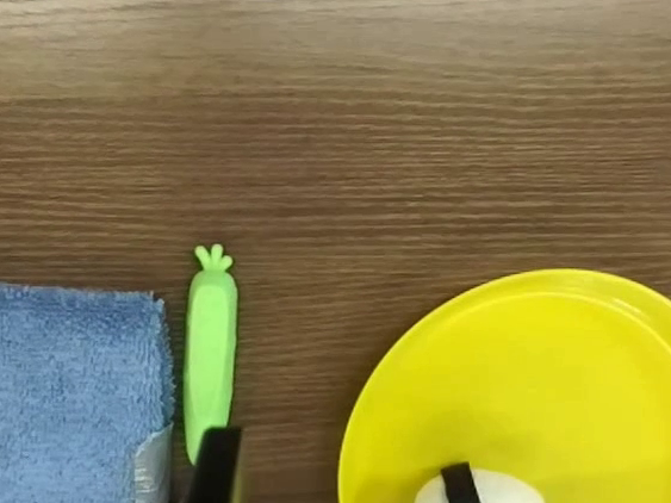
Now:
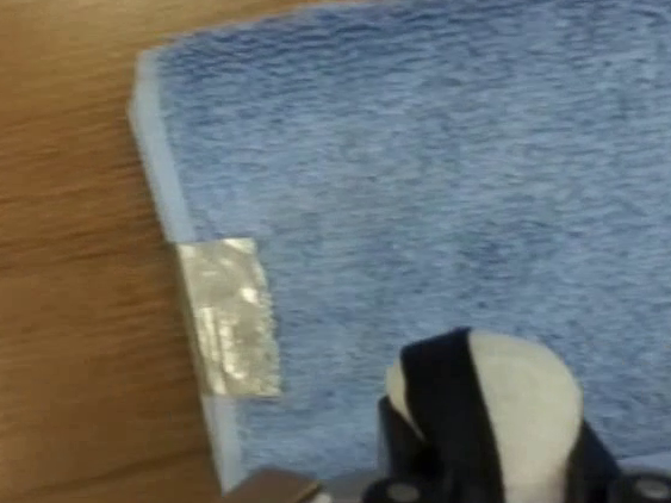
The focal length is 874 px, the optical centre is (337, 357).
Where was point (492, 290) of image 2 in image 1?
out of view
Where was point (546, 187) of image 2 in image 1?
[6, 425]
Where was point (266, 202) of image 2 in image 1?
out of view
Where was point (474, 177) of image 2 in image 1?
out of view
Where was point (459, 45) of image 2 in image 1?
out of view
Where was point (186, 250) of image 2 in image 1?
out of view
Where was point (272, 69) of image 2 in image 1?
out of view
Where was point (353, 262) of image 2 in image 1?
out of view
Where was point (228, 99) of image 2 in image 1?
out of view
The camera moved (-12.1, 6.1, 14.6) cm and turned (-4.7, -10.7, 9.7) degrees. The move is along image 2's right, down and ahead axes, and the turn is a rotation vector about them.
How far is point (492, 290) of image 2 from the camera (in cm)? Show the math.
Same point in image 1: out of view, so can't triangulate
Depth by eye ≈ 26.0 cm
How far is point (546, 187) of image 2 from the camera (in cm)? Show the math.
Same point in image 1: (6, 425)
Lens distortion: small
Corrected for the turn = (6, 425) rotated by (4.7, 10.7, -9.7) degrees = (192, 390)
Shift in x = 192 − 546 = -354 px
Pixels from centre = 192 − 337 = -145 px
Depth = (focal length × move right − pixels from centre × move ahead) / shift = (874 × (-12.1) − (-145) × 14.6) / (-354) = (-10575.4 − (-2117)) / (-354) = -8458.4 / (-354) = 23.9 cm
